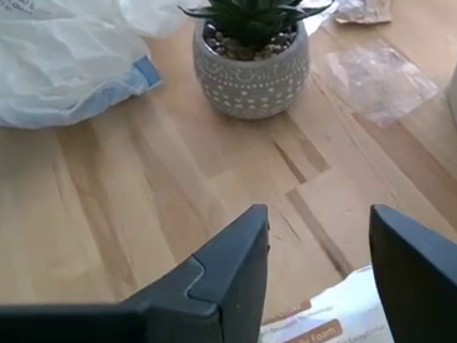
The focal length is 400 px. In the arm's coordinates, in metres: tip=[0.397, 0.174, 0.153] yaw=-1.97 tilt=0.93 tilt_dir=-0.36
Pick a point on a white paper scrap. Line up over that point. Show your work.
White paper scrap: pixel (305, 334)
Where the gripper would land: (319, 327)
Error right in the image ≈ -0.009 m
Error up in the image ≈ -0.004 m
Image right, in the arm's axes = (cos(yaw), sin(yaw)) = (cos(-1.97), sin(-1.97)) = (-0.389, -0.921)
Image up, in the arm's axes = (-sin(yaw), cos(yaw)) = (0.921, -0.389)
Move = error right * image right + error up * image up = -0.009 * (-0.389, -0.921) + (-0.004) * (0.921, -0.389) = (0.000, 0.010) m
New position = tip + move = (0.397, 0.174) + (0.000, 0.010) = (0.397, 0.184) m
Length of the move = sqrt(0.000^2 + 0.010^2) = 0.010 m
Already lined up (within 0.02 m)? 0.010 < 0.02, so yes
